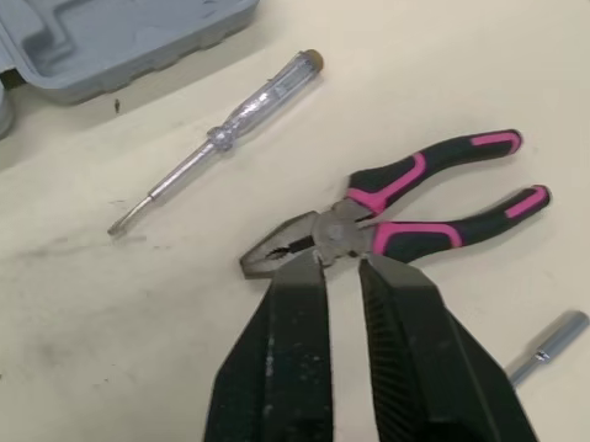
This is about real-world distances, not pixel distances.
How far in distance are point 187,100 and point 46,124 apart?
6.5cm

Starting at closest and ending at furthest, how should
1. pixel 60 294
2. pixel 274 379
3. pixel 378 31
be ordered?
pixel 274 379
pixel 60 294
pixel 378 31

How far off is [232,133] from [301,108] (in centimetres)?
3.8

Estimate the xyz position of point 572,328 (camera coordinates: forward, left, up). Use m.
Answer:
(0.224, -0.132, -0.051)

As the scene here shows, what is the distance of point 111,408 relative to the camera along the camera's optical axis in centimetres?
19.7

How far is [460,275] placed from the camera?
23.0 cm

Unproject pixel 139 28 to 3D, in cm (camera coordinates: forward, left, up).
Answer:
(23.6, 7.6, 9.4)

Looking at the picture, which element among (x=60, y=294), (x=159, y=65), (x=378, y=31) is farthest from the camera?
(x=378, y=31)

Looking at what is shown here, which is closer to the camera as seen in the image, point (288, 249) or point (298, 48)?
point (288, 249)

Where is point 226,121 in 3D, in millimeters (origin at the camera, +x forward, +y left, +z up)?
(232, 33, 48)

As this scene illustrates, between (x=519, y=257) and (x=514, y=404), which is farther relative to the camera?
(x=519, y=257)

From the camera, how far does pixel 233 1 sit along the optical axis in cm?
24.6

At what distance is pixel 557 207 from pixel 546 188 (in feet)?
0.07

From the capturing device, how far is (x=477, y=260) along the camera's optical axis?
0.765 ft

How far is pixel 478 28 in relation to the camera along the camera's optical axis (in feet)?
0.89

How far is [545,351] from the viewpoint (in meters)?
0.22

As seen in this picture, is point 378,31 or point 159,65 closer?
point 159,65

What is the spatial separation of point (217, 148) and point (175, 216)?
0.04 m

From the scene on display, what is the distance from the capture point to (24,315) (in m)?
0.20

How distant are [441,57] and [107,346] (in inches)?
8.74

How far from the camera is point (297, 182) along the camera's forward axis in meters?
0.23

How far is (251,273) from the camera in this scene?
8.26 inches

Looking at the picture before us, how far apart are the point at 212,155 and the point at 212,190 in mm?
16
